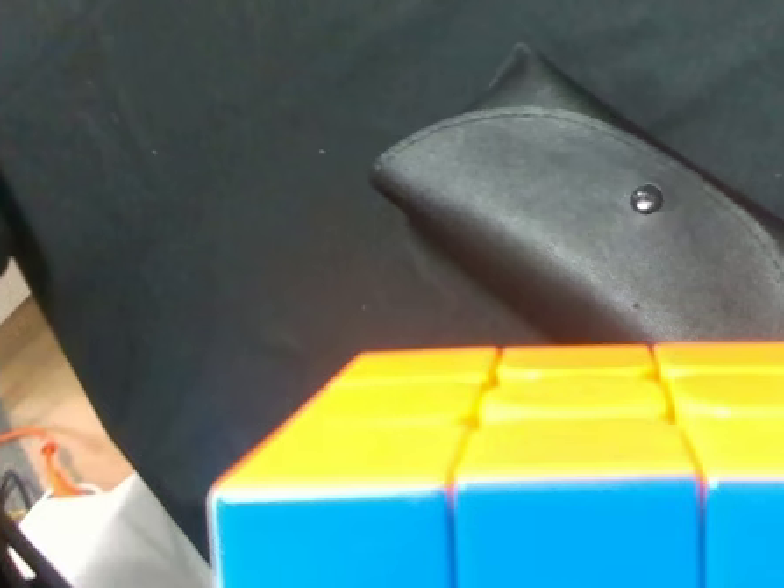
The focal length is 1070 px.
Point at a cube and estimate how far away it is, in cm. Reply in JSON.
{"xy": [576, 530], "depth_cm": 8.3}
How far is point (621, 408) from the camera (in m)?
0.105
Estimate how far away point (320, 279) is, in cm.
40.5
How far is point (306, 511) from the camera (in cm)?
8.5
